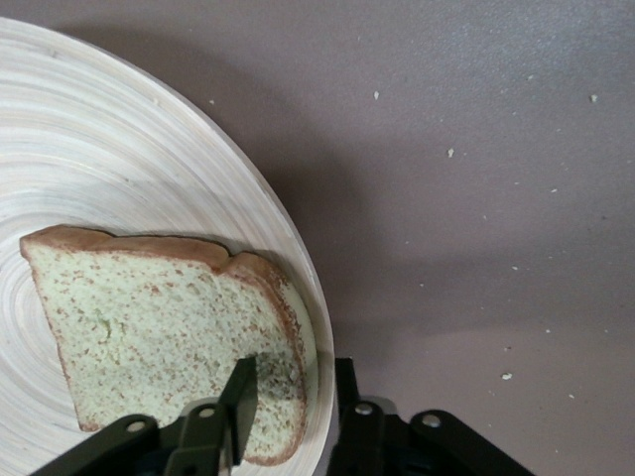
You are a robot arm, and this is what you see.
Estimate depth: the surface at <280, 78>. [cm]

17.3

Between the surface at <280, 78> and the surface at <76, 279>, how far is it, in cm?

12.9

Are the camera and the surface at <97, 254> more than 40 cm apart? Write 1 for yes and 0 for no.

0

How far apart, point to point, are the surface at <293, 371> and the surface at <97, 254>, in cm?

9.9

In this image, is the surface at <293, 371> over 10 cm away from the camera? Write 1 for yes and 0 for no.

1

What's the z-distance of the surface at <76, 279> from the camera, in cm?

17.2

How long would a straight line from the surface at <50, 17> to the surface at <589, 96> be, in cm?

24.6

For this image, determine the depth of the surface at <589, 96>. [cm]

15.8

